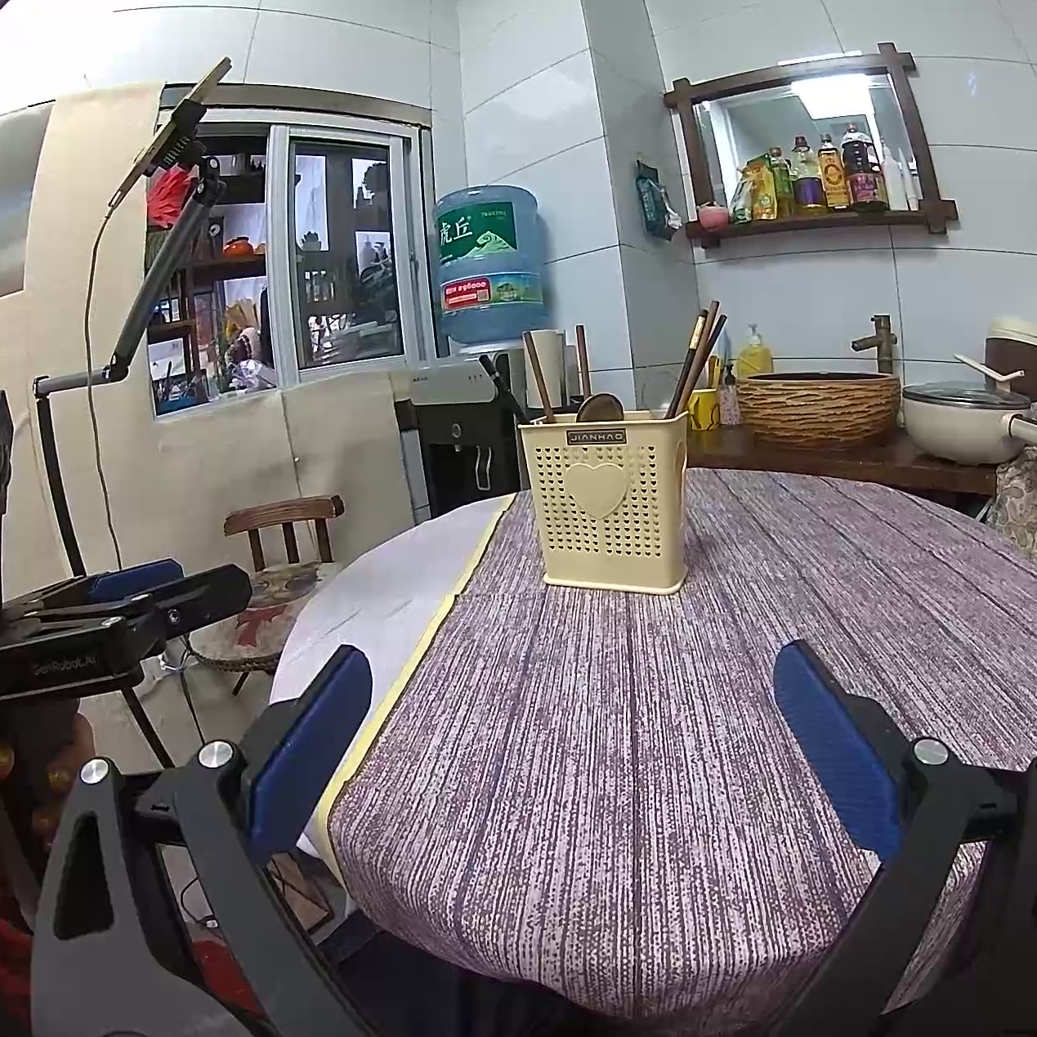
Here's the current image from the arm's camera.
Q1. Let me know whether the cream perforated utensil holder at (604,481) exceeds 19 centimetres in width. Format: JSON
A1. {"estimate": false}

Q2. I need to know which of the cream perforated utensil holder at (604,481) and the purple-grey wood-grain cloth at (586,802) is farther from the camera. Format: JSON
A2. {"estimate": "cream perforated utensil holder"}

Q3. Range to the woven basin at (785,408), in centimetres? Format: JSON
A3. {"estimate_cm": 90.8}

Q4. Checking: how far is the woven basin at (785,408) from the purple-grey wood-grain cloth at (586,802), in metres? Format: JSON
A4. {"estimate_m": 0.868}

